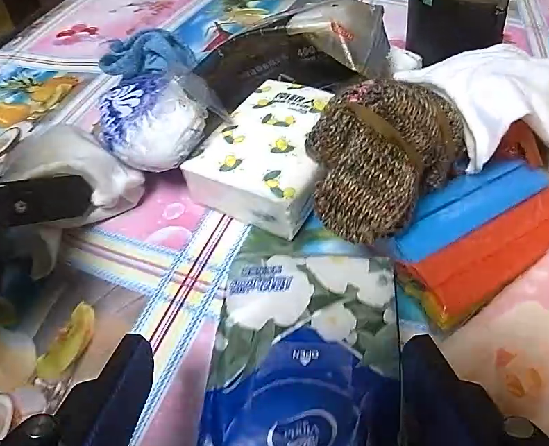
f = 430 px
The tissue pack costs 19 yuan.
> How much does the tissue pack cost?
The tissue pack costs 19 yuan.
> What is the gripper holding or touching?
The gripper's jaws are around a blue and green pack with white flowers printed on it.
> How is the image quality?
Bright but slightly soft and blurry.
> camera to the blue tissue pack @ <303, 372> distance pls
113 millimetres
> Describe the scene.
A cluttered surface with a colorful patterned covering holds several packs, cloths and a brown knitted item. A white pack with a yellow lemon-like print sits near the middle, with a blue floral pack in front of it. Two dark gripper fingers reach in from the bottom edge.
